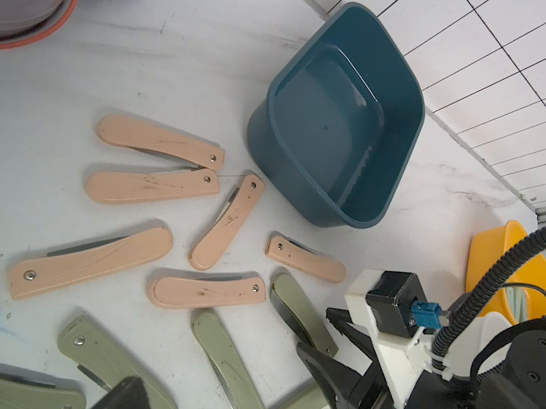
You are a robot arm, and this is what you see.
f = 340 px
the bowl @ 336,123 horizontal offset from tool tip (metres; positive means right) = +0.04
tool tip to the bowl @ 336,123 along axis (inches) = 14
